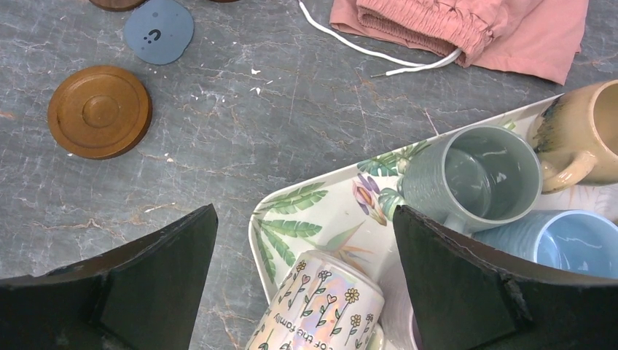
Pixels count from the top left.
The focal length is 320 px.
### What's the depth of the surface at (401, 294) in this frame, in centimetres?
27

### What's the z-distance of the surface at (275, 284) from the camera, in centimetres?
33

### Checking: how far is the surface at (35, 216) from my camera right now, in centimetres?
33

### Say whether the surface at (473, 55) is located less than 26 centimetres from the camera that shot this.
No.

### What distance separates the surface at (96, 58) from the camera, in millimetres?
372

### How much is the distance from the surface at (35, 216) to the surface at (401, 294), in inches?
15

